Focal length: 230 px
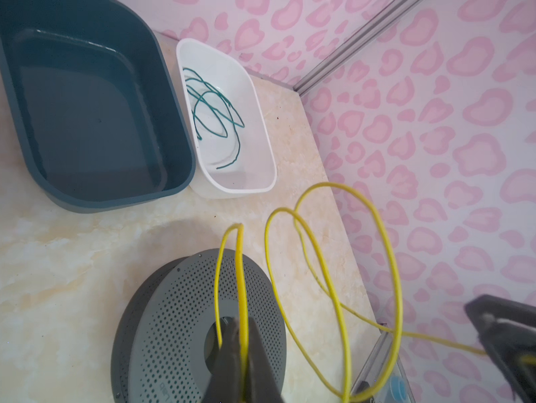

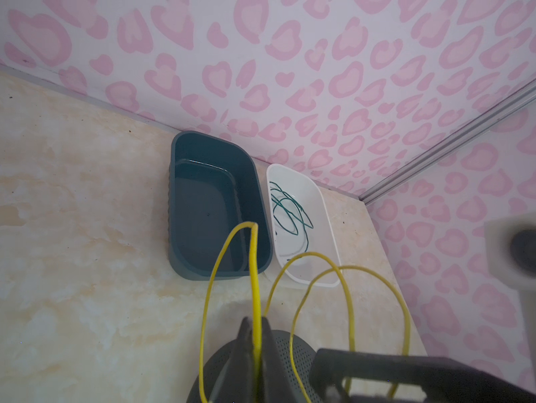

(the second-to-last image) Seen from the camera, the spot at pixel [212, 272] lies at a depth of 25 centimeters.
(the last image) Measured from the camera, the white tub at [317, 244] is 51 centimeters away.
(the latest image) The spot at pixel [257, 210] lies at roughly 41 centimeters from the camera.
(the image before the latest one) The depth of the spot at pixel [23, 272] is 18 centimeters.
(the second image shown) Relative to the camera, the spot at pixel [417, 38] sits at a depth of 44 centimeters.
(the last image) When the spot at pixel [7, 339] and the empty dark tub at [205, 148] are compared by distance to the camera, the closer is the spot at pixel [7, 339].
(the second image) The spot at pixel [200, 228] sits 38 centimeters from the camera.
